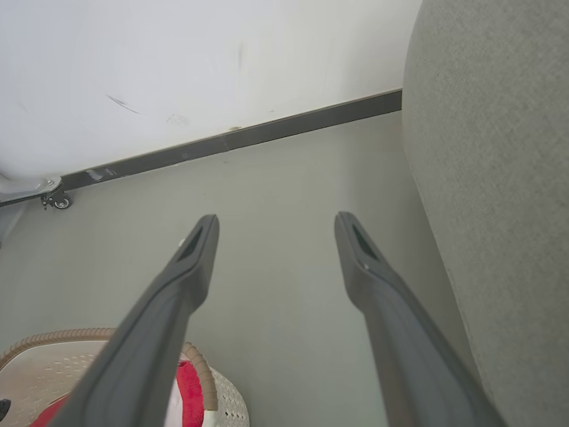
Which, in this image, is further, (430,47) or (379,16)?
(379,16)

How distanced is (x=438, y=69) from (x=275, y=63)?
0.352m

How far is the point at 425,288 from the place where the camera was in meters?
0.388

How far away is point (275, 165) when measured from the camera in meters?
0.598

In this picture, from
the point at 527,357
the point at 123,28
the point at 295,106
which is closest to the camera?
the point at 527,357

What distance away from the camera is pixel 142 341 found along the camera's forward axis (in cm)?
6.3

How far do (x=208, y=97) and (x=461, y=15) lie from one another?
1.508 feet

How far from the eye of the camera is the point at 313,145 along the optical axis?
607 mm

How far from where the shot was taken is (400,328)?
0.229 feet

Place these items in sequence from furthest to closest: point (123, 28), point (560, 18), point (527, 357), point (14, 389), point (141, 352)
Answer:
1. point (123, 28)
2. point (14, 389)
3. point (527, 357)
4. point (560, 18)
5. point (141, 352)

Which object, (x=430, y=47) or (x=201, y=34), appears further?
(x=201, y=34)

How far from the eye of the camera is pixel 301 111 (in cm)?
59.4

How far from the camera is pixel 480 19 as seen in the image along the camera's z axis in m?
0.174

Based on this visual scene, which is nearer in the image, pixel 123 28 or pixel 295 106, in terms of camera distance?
pixel 123 28

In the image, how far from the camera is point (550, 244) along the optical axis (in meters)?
0.131

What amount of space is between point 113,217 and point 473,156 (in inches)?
26.56

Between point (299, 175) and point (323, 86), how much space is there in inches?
6.73

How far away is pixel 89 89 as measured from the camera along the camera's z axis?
20.89 inches

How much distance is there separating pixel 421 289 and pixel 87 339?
394 mm

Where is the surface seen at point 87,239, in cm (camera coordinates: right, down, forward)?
(-43.6, 5.8, 61.6)

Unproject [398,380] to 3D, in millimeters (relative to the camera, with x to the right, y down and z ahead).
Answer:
(24, 35, 64)

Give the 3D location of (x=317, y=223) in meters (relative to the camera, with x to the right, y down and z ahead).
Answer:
(0.053, 0.016, 0.491)

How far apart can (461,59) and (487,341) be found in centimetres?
17.9
